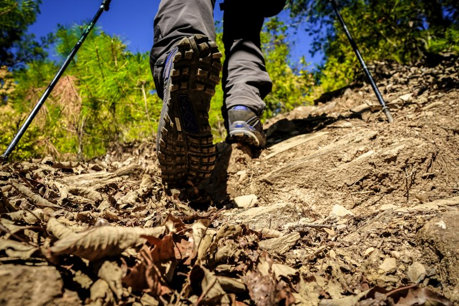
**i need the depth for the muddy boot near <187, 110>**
63.7 centimeters.

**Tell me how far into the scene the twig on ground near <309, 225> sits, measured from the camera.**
54.1 centimeters.

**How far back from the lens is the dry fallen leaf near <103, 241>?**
35.5 centimeters.

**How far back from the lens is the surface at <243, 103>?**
85.0 centimeters.

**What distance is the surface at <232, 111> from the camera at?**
84.5 centimeters.

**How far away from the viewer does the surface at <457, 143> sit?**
69.8 centimeters.

